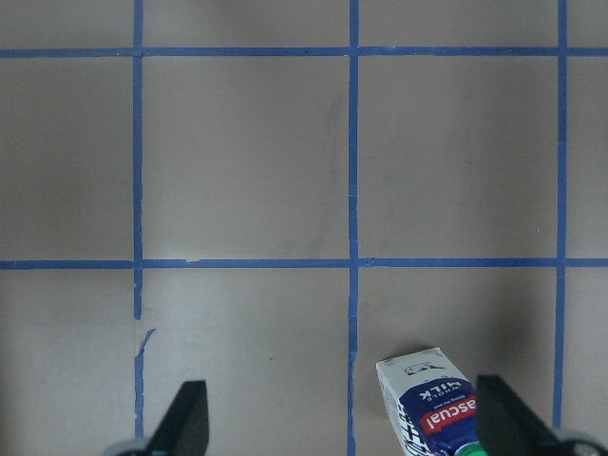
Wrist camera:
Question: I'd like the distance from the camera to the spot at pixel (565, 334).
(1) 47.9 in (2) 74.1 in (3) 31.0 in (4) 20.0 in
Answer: (4) 20.0 in

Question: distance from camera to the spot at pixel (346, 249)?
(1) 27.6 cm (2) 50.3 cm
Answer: (2) 50.3 cm

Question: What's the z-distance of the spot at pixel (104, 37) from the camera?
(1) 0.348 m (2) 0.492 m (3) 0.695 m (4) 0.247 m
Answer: (2) 0.492 m

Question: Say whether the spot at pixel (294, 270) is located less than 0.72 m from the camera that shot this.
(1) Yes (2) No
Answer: (1) Yes

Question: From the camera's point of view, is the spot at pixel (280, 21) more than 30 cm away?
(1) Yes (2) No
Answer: (1) Yes

